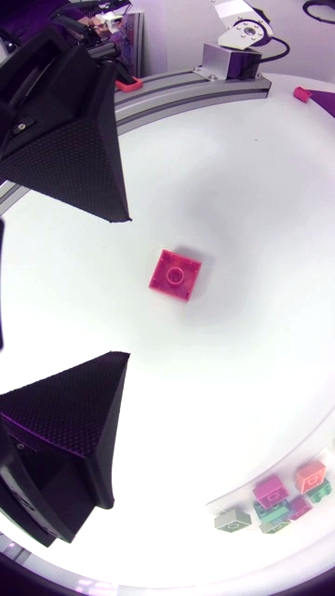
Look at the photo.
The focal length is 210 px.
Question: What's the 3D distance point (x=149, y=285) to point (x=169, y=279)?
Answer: approx. 16 millimeters

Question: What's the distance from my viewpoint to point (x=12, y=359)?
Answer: approx. 167 millimeters

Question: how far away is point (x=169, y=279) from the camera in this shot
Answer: approx. 161 millimeters

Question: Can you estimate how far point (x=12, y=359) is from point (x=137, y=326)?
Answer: approx. 151 millimeters

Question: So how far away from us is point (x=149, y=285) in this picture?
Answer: approx. 157 millimeters

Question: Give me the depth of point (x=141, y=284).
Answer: approx. 180 millimeters

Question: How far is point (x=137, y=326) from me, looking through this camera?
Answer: approx. 174 millimeters

